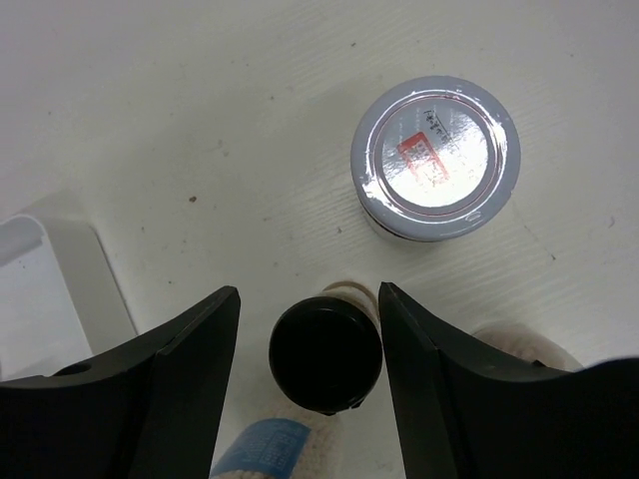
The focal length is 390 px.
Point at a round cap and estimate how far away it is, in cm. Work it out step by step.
Position in the image: (435, 155)
Endpoints: (355, 184), (515, 131)
Size in pixels = sqrt((515 - 355)**2 + (184 - 131)**2) = 169 px
Real size ~ 6.0 cm
Depth = focal length * real size / size in pixels = 390 * 6.0 / 169 = 13.8 cm
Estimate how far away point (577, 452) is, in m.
0.04
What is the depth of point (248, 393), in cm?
24.9
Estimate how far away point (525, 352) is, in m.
0.20
